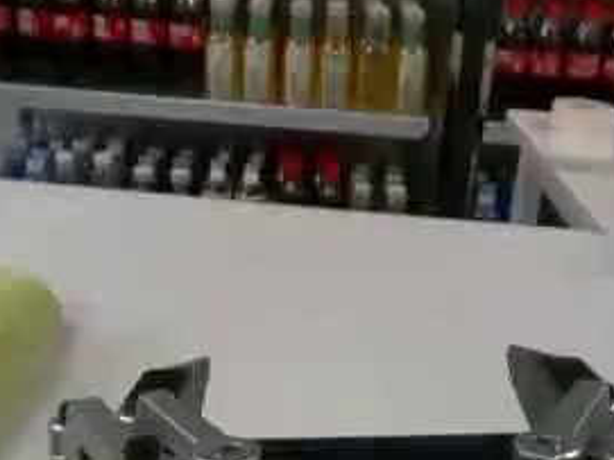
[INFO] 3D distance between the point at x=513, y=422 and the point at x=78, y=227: 40 centimeters.
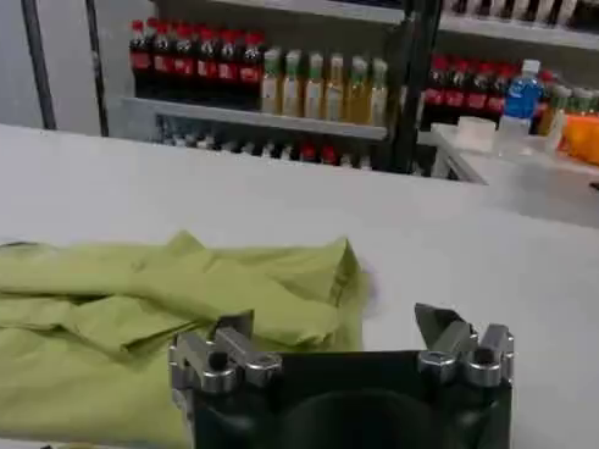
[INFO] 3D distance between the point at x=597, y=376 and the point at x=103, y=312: 36 centimeters.
